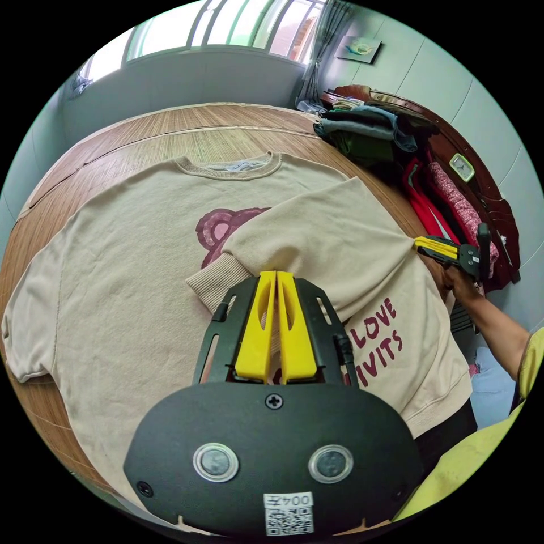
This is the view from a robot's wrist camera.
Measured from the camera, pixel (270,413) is 1.7 inches away.
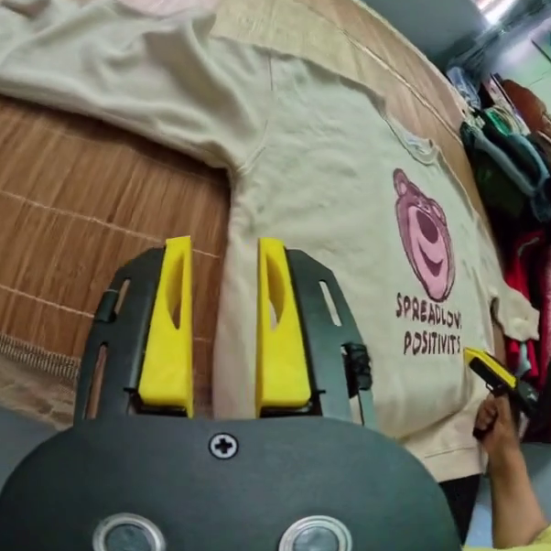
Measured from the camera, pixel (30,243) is 5.6 inches away.
